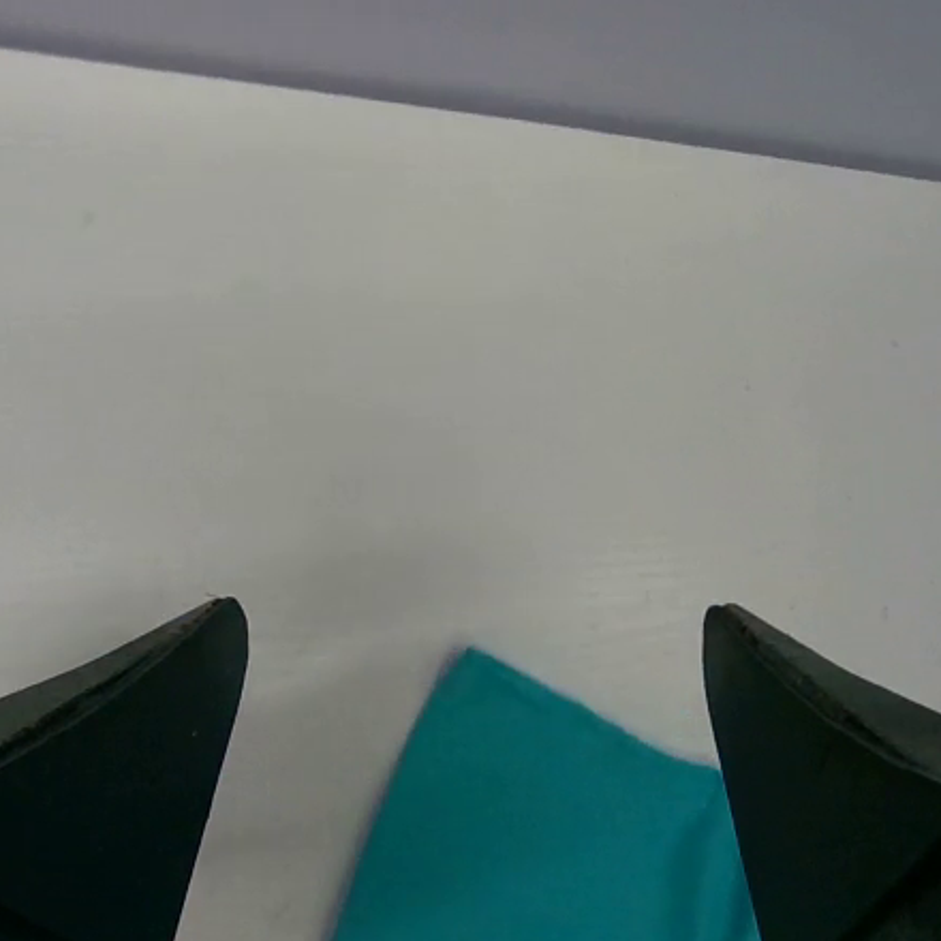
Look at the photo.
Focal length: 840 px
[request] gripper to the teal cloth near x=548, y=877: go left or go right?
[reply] right
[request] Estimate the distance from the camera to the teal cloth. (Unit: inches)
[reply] ~11.2 inches
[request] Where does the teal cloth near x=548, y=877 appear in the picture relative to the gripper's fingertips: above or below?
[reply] below
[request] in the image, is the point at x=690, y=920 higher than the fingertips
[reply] no
